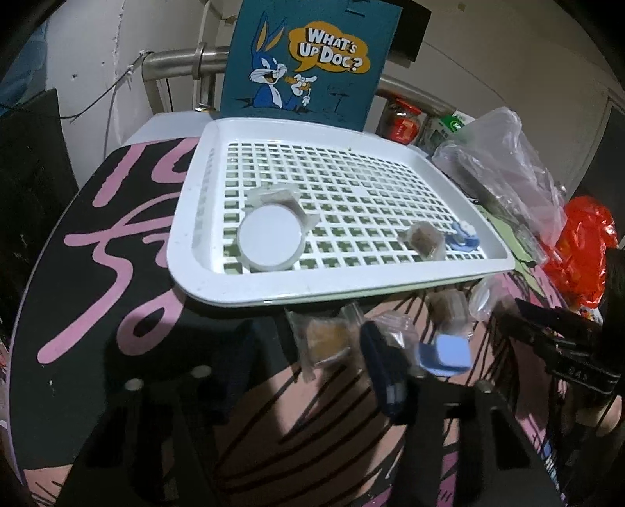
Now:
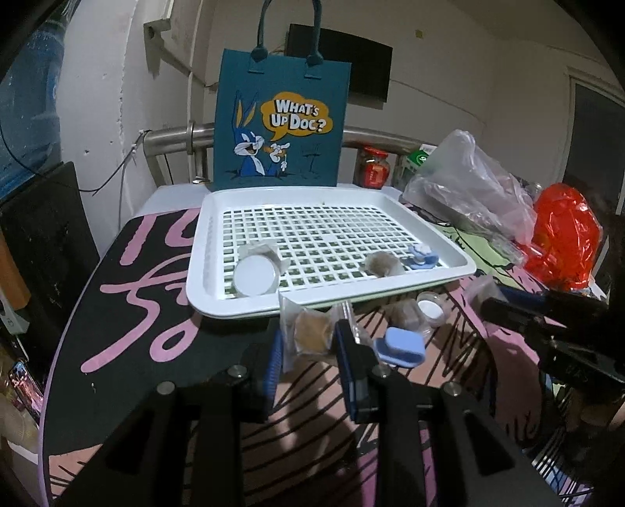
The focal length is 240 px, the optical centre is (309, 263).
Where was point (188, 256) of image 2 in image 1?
[176, 196]
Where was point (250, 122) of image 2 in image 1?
[274, 47]
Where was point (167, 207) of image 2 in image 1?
[161, 135]
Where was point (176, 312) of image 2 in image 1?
[155, 278]
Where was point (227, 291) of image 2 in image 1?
[226, 250]
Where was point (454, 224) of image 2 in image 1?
[482, 202]
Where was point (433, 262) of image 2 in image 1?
[473, 245]
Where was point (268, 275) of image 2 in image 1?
[293, 236]
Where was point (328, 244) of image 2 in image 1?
[359, 199]
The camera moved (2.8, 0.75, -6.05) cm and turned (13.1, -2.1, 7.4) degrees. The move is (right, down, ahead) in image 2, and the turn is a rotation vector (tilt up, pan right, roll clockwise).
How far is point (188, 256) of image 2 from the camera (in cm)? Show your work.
Same point in image 1: (176, 196)
Lens distortion: too large to triangulate
Depth ≈ 25.6 cm
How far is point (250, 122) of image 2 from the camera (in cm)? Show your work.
Same point in image 1: (274, 47)
Lens distortion: too large to triangulate
Depth ≈ 38.5 cm
